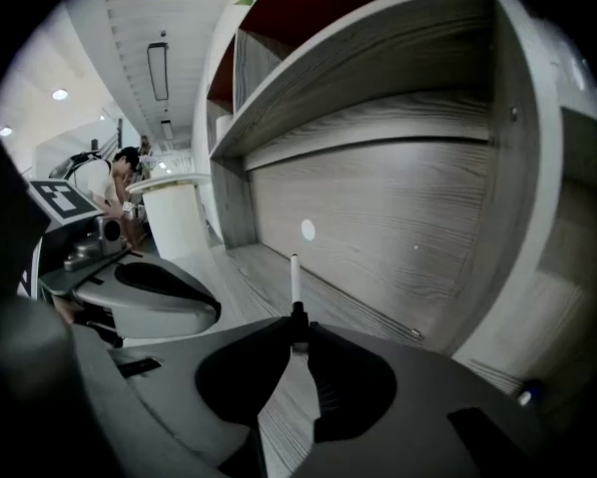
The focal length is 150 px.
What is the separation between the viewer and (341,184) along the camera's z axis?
24.6 centimetres

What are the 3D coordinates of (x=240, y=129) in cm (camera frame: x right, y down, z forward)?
(-10.7, -20.2, 23.6)

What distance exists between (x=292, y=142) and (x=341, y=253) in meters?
0.242

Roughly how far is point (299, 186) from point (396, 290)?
282 mm

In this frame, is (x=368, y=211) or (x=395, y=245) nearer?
(x=395, y=245)

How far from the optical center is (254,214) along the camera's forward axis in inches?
22.09

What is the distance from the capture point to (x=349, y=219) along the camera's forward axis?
253 millimetres

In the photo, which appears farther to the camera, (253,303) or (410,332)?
(253,303)

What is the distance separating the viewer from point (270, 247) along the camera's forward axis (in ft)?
1.725

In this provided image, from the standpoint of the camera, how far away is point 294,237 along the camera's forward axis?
1.315ft

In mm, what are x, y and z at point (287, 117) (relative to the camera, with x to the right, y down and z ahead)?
(-17, -194, 205)

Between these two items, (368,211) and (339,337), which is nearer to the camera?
(339,337)

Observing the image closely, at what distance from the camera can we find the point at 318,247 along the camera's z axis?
33.7cm

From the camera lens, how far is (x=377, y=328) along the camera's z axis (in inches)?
8.30

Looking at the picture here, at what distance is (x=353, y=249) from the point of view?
262 mm

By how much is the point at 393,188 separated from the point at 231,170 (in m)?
0.498

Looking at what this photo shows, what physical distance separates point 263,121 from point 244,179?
1.095 ft
